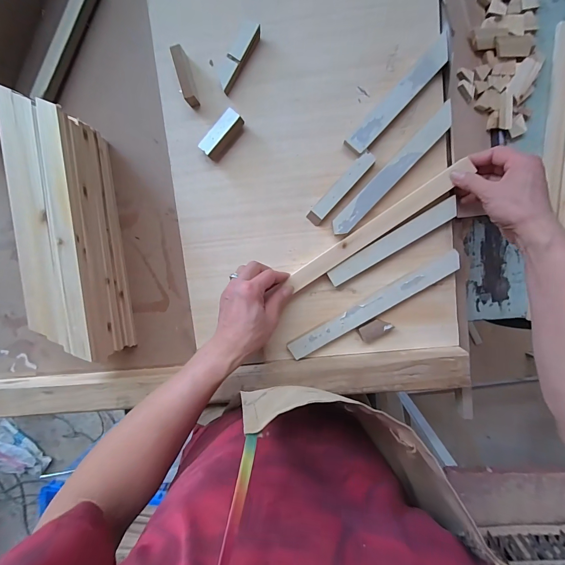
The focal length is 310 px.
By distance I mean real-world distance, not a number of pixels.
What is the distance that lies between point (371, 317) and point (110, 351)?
1.348 ft

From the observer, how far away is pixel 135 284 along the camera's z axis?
21.48 inches

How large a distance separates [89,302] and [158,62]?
37.9cm

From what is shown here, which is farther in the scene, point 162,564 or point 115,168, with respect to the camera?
point 115,168

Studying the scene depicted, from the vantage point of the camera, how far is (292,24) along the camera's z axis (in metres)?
0.468

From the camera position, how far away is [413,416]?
3.346 ft

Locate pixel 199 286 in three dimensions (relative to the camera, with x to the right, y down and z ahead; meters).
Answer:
(-0.138, 0.006, 0.523)

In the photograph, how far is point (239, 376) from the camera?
49.9 cm

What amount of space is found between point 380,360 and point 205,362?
0.263m

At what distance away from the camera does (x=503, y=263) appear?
519mm

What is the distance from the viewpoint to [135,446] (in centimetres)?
35.7

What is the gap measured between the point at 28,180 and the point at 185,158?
21.8 cm

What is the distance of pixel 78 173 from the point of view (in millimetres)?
437

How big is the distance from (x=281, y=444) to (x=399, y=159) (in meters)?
0.411

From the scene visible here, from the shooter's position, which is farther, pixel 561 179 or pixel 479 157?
pixel 561 179

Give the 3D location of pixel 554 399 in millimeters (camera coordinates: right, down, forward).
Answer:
(298, 128, 345)

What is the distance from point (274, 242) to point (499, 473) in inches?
26.62

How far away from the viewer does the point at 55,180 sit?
42.0 cm

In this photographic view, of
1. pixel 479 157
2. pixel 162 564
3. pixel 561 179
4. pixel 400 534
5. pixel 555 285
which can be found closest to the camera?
pixel 162 564

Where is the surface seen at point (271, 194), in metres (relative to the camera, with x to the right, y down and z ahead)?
(-0.018, -0.139, 0.499)

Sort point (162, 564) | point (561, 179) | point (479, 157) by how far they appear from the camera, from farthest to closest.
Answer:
point (561, 179) > point (479, 157) > point (162, 564)

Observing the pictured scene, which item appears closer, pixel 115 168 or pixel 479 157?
pixel 479 157

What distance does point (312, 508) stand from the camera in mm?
238
